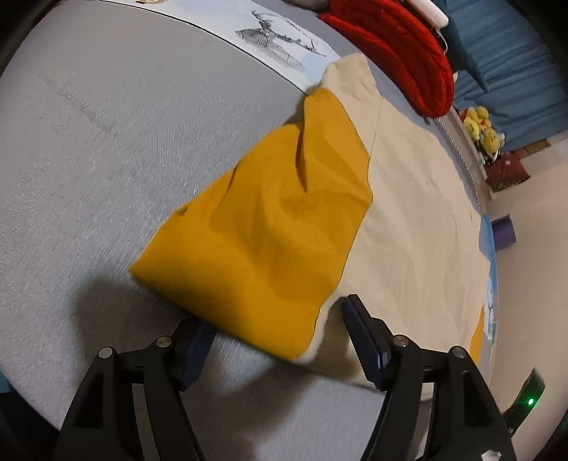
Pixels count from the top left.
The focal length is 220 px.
Is the surface at (200,96) nearer the camera than the surface at (400,97) is?
yes

Is the surface at (162,114) nearer the camera than the surface at (293,77) is?
yes

how far is the surface at (400,97) from the surface at (200,176) in real life
~0.715 m

So how far away from us is the surface at (288,205) in this picture?
~0.123 m

what depth is the surface at (252,423) at
~0.103 m

For the log: distance between the surface at (252,423) and the surface at (162,114)?
~0.226 m

Please compute the straight-line distance between the surface at (288,205) and the surface at (293,77).
~0.217 m

